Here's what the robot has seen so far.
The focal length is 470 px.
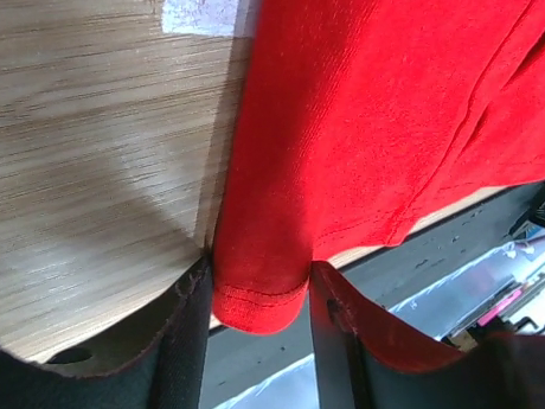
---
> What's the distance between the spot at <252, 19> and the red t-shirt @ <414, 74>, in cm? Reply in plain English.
Approximately 5.6 centimeters.
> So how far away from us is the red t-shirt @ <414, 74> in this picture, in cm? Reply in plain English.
That's 12.4 centimeters.
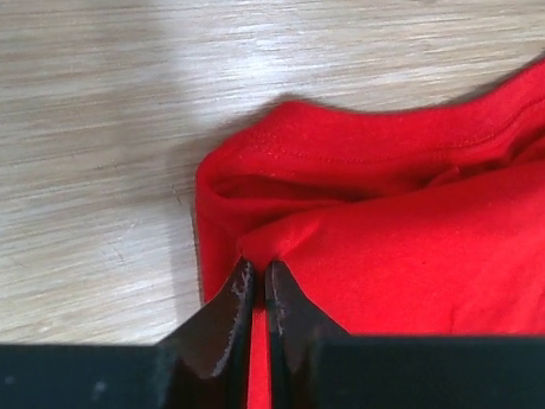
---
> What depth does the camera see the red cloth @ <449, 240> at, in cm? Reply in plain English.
19.4 centimeters or so.
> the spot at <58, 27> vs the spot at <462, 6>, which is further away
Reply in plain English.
The spot at <462, 6> is farther.
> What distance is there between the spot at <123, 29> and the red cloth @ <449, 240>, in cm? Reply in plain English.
Looks like 14.7 centimeters.
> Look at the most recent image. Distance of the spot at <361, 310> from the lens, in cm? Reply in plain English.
Depth: 19.7 centimeters.
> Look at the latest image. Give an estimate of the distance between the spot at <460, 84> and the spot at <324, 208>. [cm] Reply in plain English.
Just about 7.5 centimeters.
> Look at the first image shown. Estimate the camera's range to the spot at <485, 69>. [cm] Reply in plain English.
The depth is 14.3 centimeters.
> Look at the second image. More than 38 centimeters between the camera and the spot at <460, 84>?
no
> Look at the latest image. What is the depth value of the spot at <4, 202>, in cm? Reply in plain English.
About 13.4 centimeters from the camera.
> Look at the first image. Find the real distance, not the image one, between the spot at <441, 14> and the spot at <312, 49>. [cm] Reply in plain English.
I get 4.4 centimeters.
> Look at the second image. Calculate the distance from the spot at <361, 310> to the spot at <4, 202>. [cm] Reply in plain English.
14.0 centimeters or so.
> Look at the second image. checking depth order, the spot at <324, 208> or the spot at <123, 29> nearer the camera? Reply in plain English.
Going with the spot at <123, 29>.
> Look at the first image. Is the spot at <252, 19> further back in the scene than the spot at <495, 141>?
no
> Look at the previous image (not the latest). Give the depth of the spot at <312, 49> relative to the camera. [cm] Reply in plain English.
The camera is 8.9 centimeters from the spot at <312, 49>.
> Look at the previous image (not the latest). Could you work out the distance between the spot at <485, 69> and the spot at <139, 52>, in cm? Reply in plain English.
Around 11.1 centimeters, point to point.
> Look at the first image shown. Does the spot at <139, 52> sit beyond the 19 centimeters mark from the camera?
no
